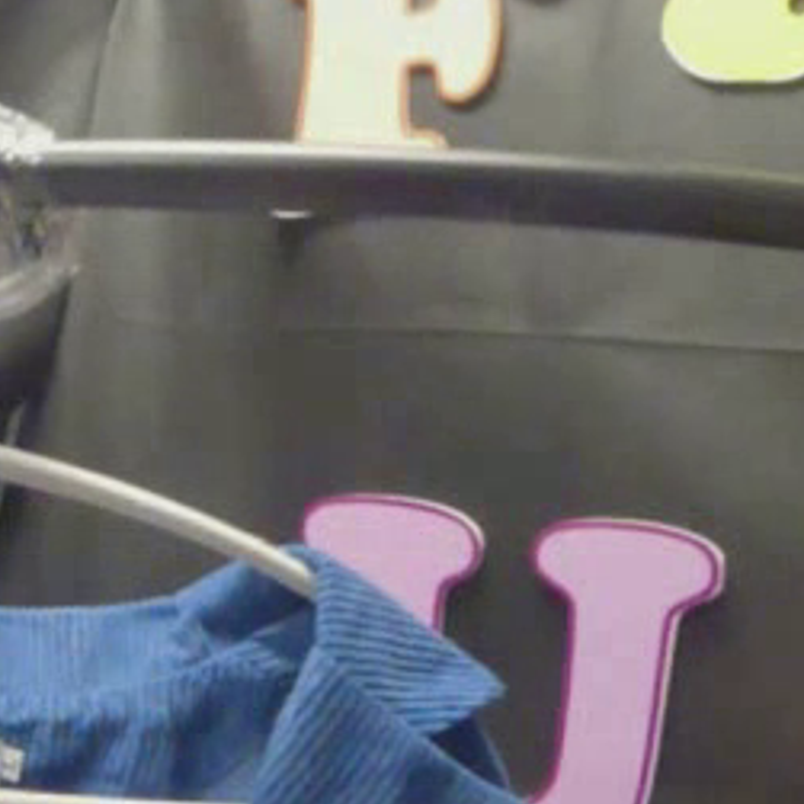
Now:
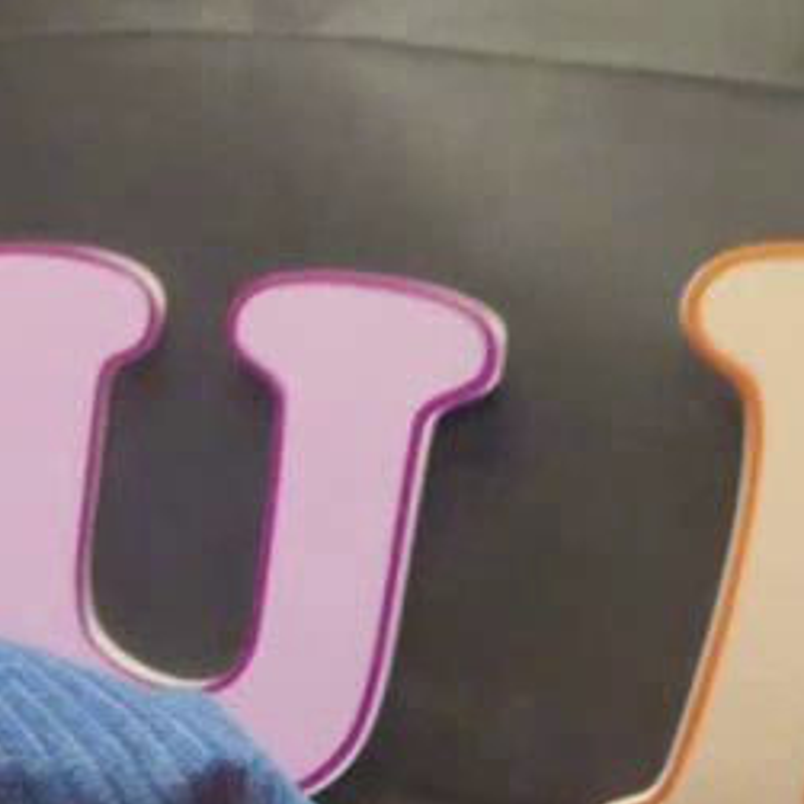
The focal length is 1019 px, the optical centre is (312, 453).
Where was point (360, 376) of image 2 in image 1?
[626, 591]
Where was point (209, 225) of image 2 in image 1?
[510, 482]
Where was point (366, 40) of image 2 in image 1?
[615, 335]
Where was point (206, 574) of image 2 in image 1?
[521, 730]
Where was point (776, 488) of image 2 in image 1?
out of view
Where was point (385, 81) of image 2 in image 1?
[632, 369]
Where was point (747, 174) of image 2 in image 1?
out of view
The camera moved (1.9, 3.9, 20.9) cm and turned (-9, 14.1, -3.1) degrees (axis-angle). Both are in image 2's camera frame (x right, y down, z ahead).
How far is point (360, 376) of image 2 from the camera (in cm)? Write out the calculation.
Match in image 1: (626, 591)
Lens distortion: too large to triangulate
Depth ≈ 42.8 cm
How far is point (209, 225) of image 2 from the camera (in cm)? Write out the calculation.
Match in image 1: (510, 482)
Lens distortion: too large to triangulate
Depth ≈ 47.1 cm
